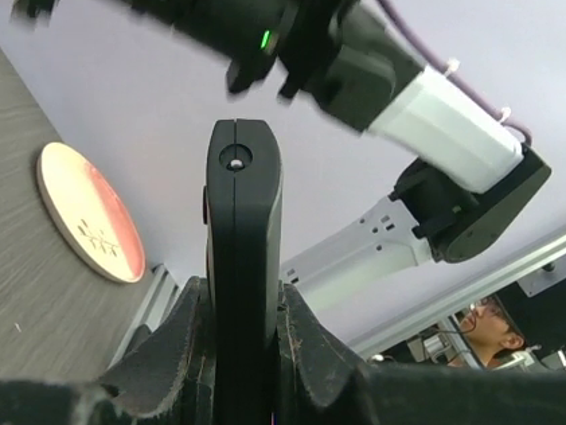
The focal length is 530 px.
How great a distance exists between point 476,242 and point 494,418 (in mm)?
485

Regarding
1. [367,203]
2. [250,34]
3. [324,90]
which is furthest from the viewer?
[367,203]

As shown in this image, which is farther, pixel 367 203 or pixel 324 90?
pixel 367 203

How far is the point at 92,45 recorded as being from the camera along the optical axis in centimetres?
74.8

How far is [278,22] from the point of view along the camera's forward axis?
10.30 inches

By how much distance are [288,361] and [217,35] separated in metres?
0.207

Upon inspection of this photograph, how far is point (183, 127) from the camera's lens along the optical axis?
790 millimetres

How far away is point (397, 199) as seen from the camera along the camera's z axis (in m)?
0.507

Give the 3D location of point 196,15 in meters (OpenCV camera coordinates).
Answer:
(-0.041, -0.093, 0.250)

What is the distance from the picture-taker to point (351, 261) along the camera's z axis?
0.496 metres

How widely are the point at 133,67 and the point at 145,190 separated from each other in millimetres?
182

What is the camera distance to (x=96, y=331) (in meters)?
0.545

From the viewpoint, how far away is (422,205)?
0.495 metres

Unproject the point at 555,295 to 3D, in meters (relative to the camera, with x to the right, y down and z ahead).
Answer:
(0.503, 0.153, 0.990)

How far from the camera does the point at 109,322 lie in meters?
0.583

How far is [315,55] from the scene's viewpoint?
0.921 ft

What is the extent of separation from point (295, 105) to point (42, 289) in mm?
458

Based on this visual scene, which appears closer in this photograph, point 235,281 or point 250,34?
point 235,281

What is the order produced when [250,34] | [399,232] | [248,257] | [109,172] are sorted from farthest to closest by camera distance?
[109,172]
[399,232]
[250,34]
[248,257]

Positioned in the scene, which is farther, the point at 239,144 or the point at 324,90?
the point at 324,90

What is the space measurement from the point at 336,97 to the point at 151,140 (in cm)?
54.7

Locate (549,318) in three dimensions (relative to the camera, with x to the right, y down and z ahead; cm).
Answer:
(49.1, 19.5, 98.9)

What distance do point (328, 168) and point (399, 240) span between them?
358 mm
